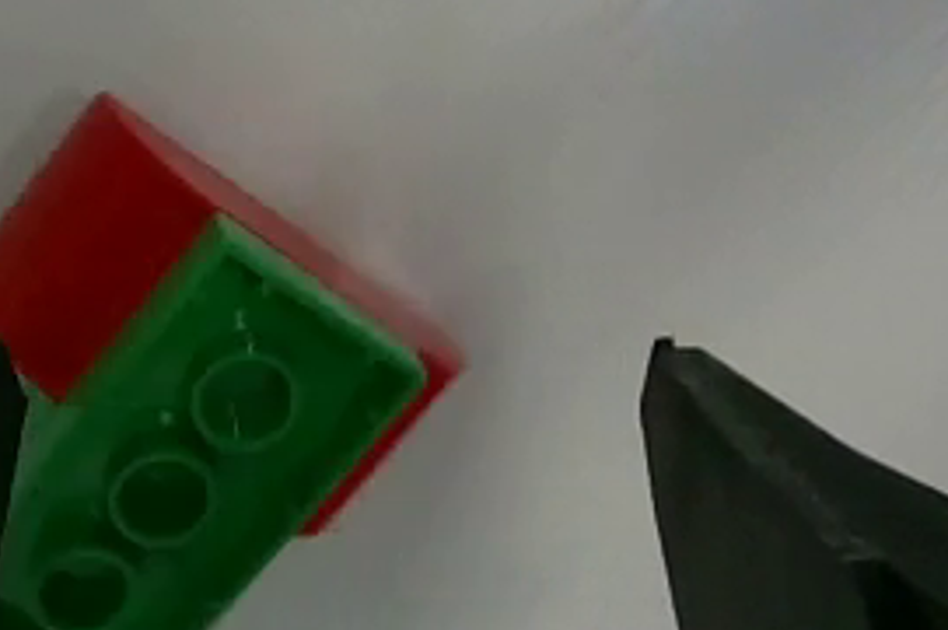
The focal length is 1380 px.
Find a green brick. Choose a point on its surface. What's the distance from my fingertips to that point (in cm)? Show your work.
Where the fingertips would meet: pixel (325, 379), depth ≈ 14.9 cm
Green brick: pixel (246, 383), depth ≈ 16.3 cm
Forward = object depth − fingertip depth = 16.3 − 14.9 = 1.4 cm
Right of the fingertips ≈ -1.0 cm
Down from the fingertips ≈ 0.2 cm
Straight-line distance = √(forward² + right² + down²) = √(1.4² + (-1.0)² + 0.2²) = 1.7 cm
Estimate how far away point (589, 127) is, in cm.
19.4
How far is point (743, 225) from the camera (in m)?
0.204
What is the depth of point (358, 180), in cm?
18.9
